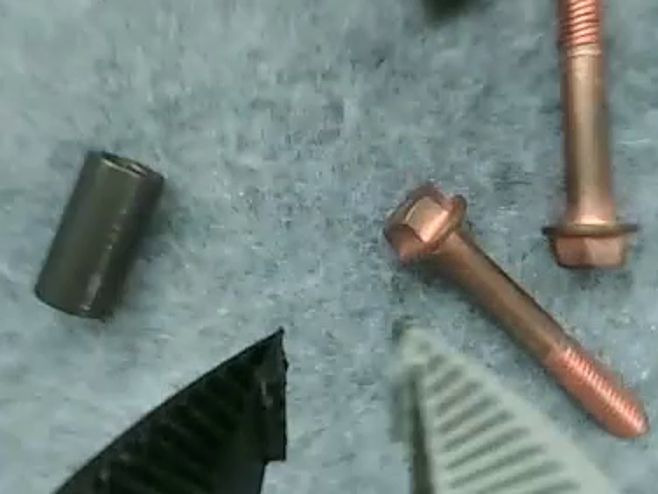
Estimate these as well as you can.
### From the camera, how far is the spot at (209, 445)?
10.7 cm

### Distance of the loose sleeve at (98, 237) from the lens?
16.7 cm

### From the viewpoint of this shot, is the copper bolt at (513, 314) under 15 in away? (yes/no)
yes

